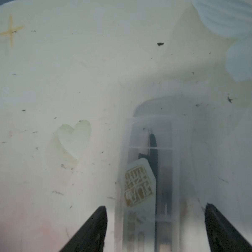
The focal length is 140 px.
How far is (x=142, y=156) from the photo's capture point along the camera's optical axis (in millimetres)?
102

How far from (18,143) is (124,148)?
10.8 cm

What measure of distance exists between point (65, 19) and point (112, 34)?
0.056 meters

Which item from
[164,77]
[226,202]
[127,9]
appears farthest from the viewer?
[127,9]

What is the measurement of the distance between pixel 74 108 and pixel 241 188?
15.5cm

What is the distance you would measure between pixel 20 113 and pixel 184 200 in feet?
0.568

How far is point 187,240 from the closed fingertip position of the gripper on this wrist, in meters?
0.040

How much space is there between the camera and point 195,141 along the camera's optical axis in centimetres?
10.5

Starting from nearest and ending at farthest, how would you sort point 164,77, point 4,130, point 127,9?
point 164,77 → point 127,9 → point 4,130

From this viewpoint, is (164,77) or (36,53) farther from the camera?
(36,53)

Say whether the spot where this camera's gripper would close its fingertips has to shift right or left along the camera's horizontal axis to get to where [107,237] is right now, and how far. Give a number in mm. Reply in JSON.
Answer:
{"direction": "left", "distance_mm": 32}

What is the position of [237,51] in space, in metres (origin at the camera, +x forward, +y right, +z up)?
(0.103, 0.091, 0.058)

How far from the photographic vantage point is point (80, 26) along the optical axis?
0.158 m

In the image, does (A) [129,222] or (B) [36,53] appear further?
(B) [36,53]

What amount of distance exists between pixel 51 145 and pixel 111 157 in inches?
2.36

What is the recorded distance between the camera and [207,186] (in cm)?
9.7

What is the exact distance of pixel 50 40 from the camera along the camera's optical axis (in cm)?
16.7

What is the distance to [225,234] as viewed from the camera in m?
0.058

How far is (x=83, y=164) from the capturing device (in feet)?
0.442

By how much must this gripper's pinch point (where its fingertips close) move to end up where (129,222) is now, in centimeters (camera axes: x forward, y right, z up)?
(0.5, -1.4, -0.7)

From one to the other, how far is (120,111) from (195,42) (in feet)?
0.284

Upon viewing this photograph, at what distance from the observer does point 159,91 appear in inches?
4.75

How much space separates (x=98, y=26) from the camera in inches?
5.93

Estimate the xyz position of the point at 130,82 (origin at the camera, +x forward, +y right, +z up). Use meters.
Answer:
(0.131, 0.006, 0.036)

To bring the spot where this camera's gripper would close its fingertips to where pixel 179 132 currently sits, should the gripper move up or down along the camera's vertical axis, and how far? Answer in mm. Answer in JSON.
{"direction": "up", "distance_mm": 49}

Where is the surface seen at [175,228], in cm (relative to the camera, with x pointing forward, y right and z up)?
(9.9, 3.8, -7.2)
